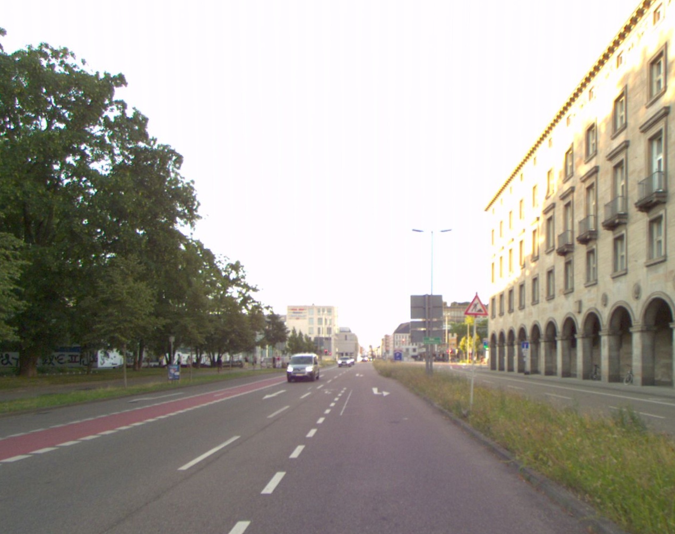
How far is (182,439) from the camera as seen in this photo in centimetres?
1001

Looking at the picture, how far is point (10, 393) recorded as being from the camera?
22.3 metres

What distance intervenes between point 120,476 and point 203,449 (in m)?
1.99

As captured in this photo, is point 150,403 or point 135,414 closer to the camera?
point 135,414

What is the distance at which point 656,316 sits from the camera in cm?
2486

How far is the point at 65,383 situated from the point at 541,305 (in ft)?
117

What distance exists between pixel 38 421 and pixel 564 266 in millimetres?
34341

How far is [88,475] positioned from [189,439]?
3.13 meters

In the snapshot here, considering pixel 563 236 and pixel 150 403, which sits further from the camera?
pixel 563 236

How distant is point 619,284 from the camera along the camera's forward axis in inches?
1099

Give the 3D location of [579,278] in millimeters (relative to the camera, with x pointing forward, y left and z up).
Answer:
(33442, -16953, -888)

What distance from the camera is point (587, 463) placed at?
17.8 ft

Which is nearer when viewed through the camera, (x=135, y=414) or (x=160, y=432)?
(x=160, y=432)

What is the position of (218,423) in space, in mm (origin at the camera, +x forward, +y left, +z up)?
(12297, 3107, -4113)

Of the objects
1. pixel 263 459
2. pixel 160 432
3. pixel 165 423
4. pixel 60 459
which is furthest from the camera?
pixel 165 423

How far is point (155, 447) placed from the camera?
366 inches

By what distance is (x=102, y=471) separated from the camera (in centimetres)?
726

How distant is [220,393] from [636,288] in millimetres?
22674

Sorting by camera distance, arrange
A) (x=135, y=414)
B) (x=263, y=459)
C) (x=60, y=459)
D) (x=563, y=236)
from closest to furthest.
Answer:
(x=263, y=459), (x=60, y=459), (x=135, y=414), (x=563, y=236)

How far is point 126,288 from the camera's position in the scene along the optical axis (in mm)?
24614

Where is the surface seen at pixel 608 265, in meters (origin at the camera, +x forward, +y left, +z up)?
(29.33, -16.65, 0.01)

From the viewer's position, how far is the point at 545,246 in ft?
133

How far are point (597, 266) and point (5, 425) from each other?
103ft
